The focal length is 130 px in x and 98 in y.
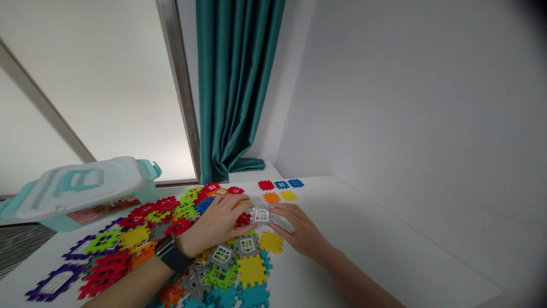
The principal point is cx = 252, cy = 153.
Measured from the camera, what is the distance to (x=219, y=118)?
79.6 cm

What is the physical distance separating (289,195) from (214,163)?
2.402 ft

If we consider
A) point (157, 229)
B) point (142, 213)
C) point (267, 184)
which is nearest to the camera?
point (157, 229)

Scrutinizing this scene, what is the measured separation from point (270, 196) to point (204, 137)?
2.072ft

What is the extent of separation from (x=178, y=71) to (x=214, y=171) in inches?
36.20

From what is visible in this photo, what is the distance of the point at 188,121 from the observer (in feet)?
2.994

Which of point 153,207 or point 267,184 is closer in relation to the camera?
point 153,207

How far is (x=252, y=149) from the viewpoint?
1176mm

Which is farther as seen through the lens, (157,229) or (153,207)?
(153,207)

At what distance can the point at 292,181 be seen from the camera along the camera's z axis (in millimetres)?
560

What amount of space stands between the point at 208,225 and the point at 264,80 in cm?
84.4

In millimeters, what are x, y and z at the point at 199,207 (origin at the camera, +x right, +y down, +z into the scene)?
(-153, 204, 383)

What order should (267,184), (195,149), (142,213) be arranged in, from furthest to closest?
(195,149) → (267,184) → (142,213)

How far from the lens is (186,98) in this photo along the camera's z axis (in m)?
0.818

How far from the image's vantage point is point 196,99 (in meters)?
0.847

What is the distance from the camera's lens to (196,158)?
1127 millimetres

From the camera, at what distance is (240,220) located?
14.56 inches

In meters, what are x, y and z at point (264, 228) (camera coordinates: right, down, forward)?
(0.031, 0.268, 0.359)

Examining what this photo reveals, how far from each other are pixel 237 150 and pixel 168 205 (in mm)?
748

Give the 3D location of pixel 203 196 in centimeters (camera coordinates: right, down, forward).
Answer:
(-16.2, 18.6, 43.6)

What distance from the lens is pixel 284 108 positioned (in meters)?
1.031

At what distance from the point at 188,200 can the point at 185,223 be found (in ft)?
0.313
